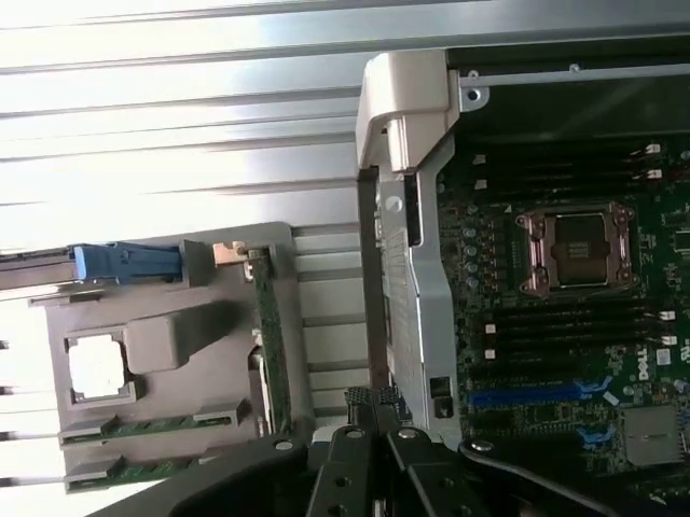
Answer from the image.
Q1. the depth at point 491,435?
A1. 13.9 inches from the camera.

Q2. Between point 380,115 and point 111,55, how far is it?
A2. Best guess: 11.6 inches.

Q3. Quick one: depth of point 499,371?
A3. Close to 13.9 inches.

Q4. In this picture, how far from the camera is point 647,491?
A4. About 14.0 inches from the camera.

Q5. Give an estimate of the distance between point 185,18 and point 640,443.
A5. Looks like 21.0 inches.

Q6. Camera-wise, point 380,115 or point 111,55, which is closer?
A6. Should be point 380,115.

